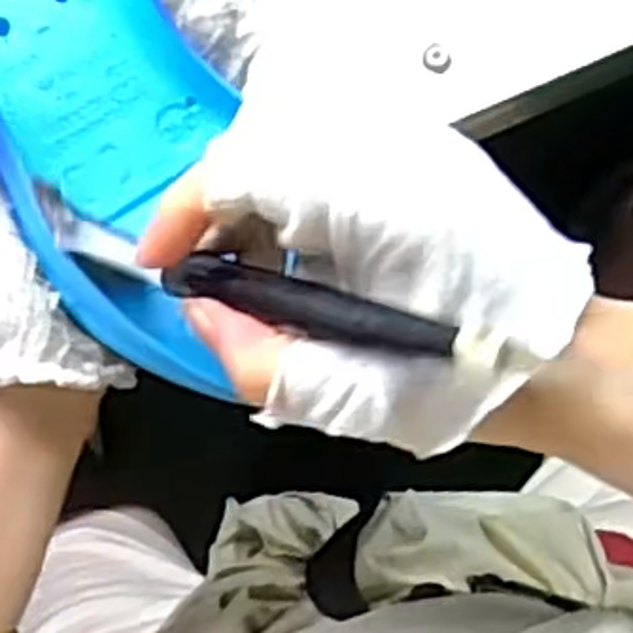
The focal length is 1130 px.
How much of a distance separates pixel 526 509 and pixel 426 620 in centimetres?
14.8

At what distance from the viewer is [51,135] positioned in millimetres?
357

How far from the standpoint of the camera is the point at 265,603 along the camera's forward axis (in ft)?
1.659

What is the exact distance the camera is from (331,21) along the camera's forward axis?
0.593 m

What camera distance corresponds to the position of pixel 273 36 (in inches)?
23.14

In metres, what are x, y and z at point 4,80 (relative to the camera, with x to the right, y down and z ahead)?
(-0.097, -0.074, 0.351)

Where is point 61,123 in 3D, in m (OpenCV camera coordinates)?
(-0.081, -0.061, 0.359)

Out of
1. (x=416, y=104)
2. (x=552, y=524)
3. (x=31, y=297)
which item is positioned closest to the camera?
(x=31, y=297)

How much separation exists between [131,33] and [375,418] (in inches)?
6.35

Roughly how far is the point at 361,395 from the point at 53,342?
0.116m

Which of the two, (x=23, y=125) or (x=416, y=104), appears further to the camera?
(x=416, y=104)

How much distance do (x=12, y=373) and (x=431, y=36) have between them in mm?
333

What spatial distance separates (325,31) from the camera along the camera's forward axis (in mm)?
590

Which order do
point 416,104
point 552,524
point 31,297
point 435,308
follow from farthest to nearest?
point 416,104 → point 552,524 → point 31,297 → point 435,308

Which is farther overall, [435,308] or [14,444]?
[14,444]

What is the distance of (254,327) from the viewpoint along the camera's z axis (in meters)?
0.298

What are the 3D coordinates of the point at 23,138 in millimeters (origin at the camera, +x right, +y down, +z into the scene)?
(-90, -55, 351)

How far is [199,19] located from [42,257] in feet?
0.319

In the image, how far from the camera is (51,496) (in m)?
0.376

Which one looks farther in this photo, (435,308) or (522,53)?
(522,53)

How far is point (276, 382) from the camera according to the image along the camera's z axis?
0.957 ft

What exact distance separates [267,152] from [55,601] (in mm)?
497

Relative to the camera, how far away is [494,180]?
0.324 m
